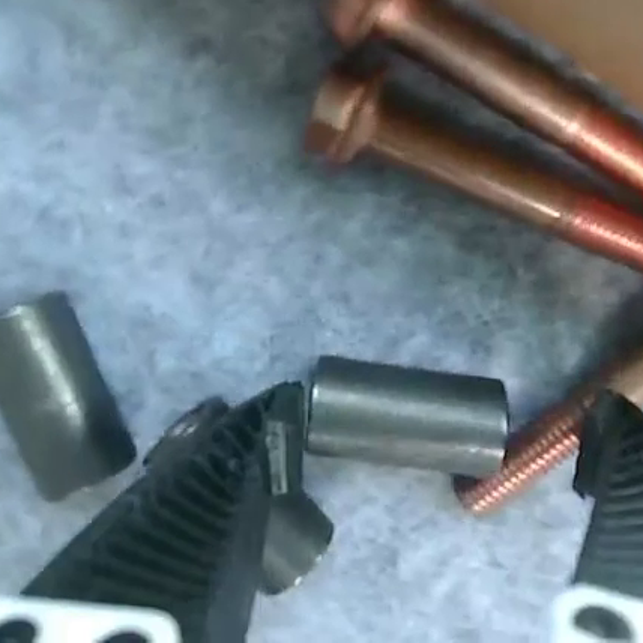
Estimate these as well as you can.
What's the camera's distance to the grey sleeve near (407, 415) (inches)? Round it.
4 in
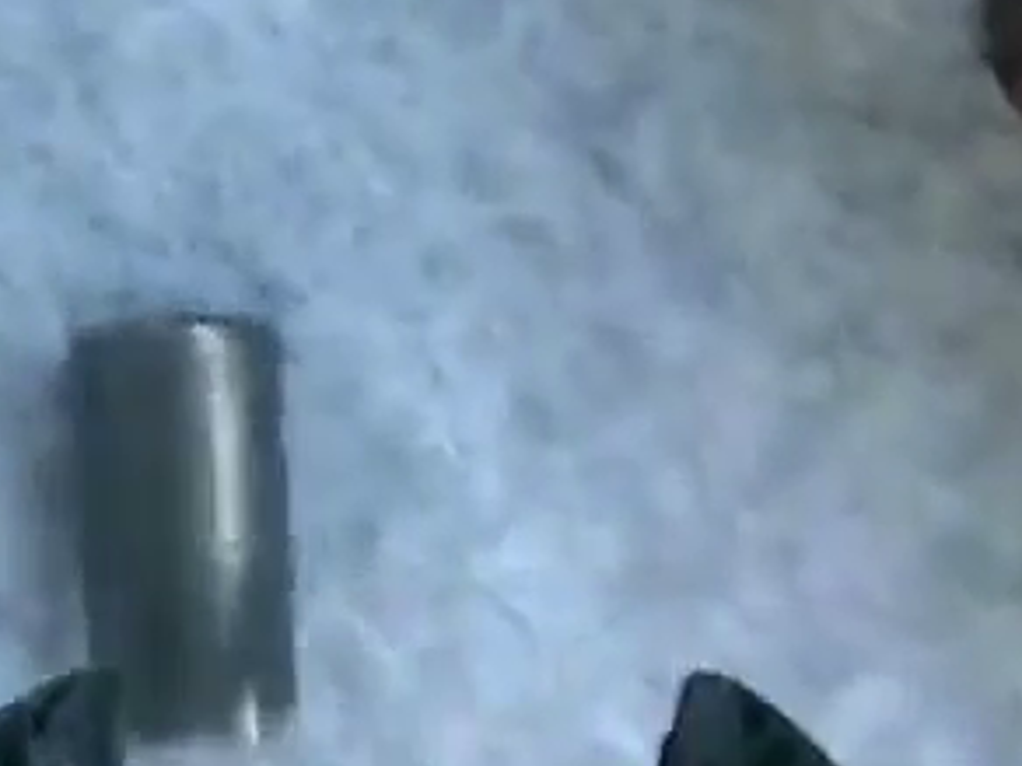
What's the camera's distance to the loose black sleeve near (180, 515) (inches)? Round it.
5 in
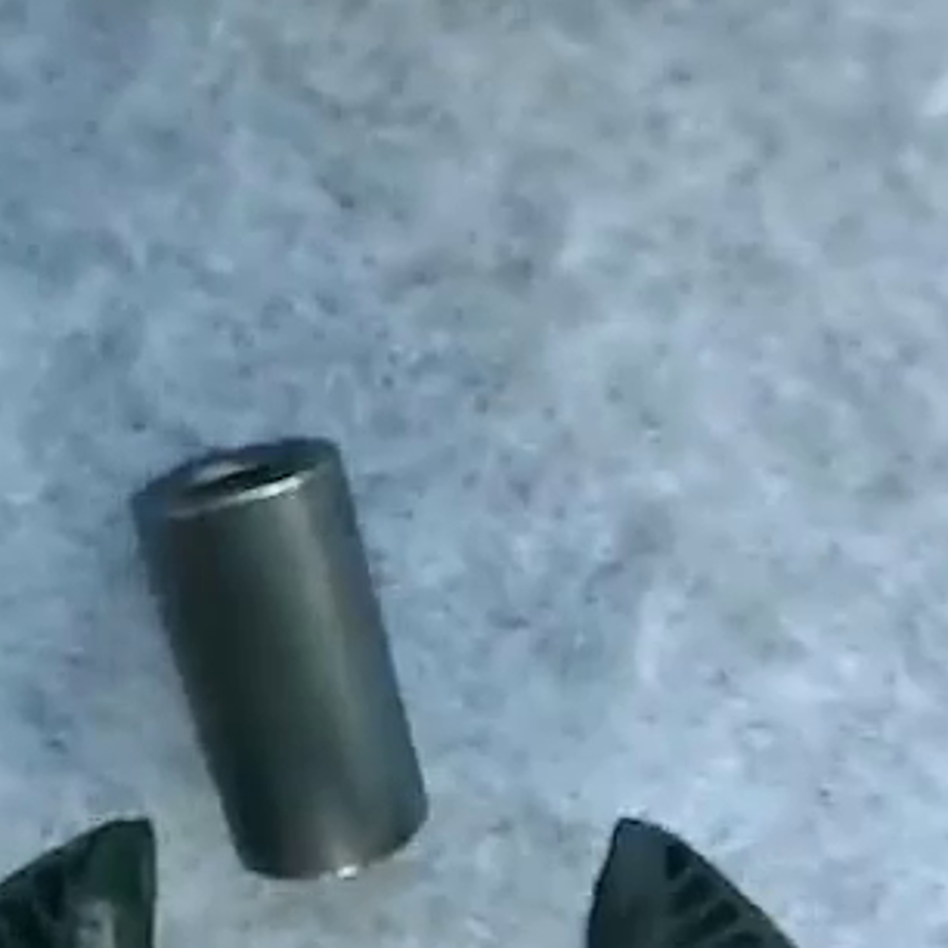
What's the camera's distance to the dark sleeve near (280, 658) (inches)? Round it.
5 in
